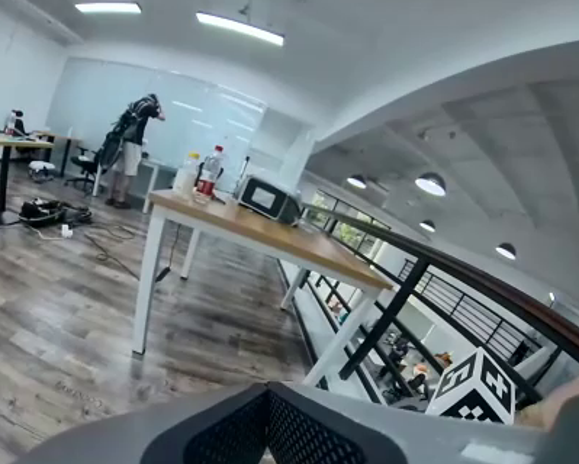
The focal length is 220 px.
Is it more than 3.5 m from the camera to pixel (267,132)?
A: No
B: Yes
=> B
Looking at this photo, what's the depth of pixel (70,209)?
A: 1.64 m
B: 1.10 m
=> A
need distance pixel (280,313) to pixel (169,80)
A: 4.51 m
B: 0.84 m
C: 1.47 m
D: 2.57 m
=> A
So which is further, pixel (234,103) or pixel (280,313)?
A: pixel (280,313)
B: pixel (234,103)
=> B
